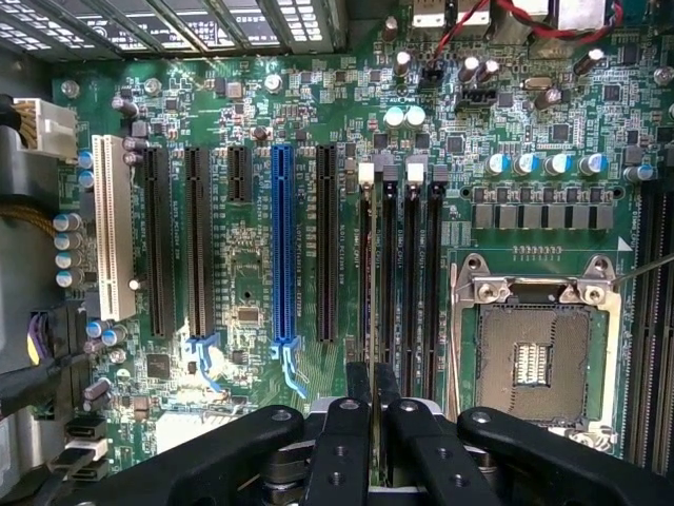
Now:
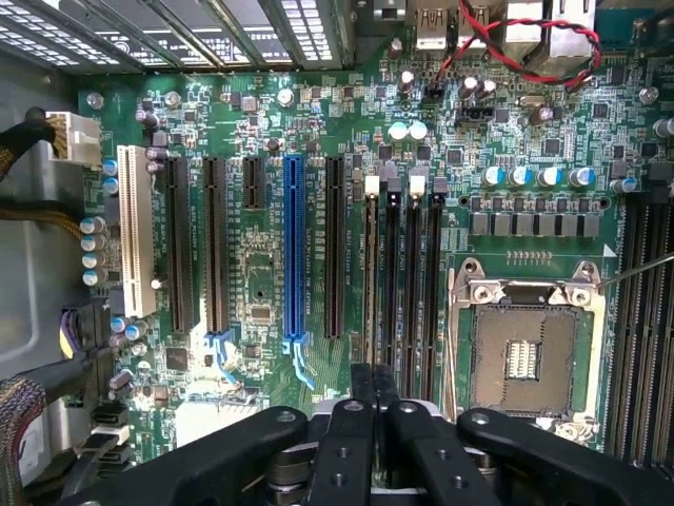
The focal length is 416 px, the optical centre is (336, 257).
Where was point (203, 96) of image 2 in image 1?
[186, 83]
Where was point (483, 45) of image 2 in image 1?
[485, 22]
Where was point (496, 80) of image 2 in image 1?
[499, 61]
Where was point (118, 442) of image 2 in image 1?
[94, 457]
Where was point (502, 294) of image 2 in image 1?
[509, 293]
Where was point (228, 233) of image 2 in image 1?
[212, 229]
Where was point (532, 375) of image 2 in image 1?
[542, 381]
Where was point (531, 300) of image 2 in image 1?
[540, 299]
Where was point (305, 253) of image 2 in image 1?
[296, 250]
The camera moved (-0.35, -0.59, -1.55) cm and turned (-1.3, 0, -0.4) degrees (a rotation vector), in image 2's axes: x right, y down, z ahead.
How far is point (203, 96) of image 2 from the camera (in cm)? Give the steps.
In image 1: (186, 83)
Lens distortion: small
Without the rotation = (186, 83) rotated by (1.3, 0, 0.4) degrees = (186, 71)
Parallax in y = 71 - 96 = -25 px
Pixels from centre = 71 - 257 = -186 px
Depth = (focal length * move down - pixels from centre * move ahead) / parallax = (416 * (-0.59) - (-186) * (-1.55)) / (-25) = (-245.44 - 288.3) / (-25) = -533.74 / (-25) = 21.3 cm
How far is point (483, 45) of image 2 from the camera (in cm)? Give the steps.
In image 1: (485, 22)
Lens distortion: small
Without the rotation = (485, 22) rotated by (1.3, 0, 0.4) degrees = (489, 10)
Parallax in y = 10 - 45 = -35 px
Pixels from centre = 10 - 257 = -247 px
Depth = (focal length * move down - pixels from centre * move ahead) / parallax = (416 * (-0.59) - (-247) * (-1.55)) / (-35) = (-245.44 - 382.85) / (-35) = -628.29 / (-35) = 18.0 cm
